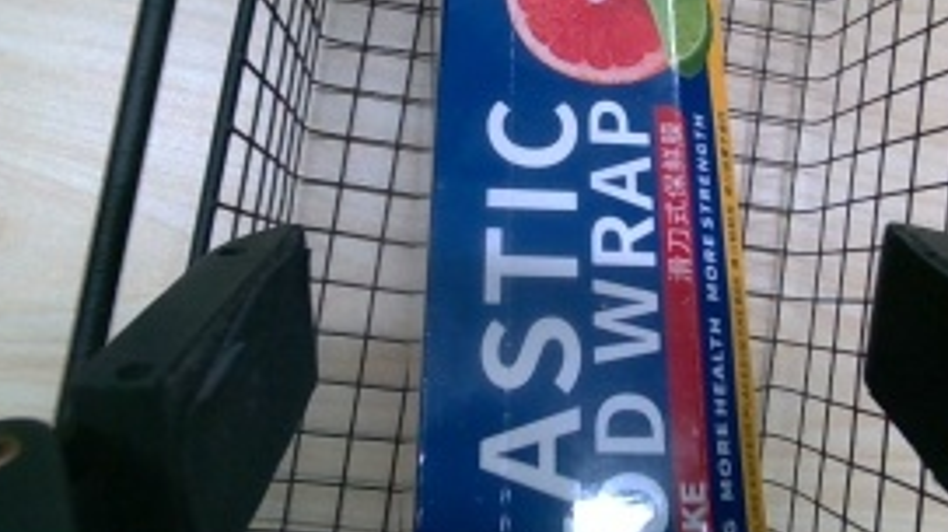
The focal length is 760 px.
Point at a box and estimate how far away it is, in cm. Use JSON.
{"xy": [592, 509], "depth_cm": 9.9}
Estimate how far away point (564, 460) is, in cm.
10.0
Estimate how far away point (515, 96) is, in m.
0.12
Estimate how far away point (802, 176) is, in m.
0.22
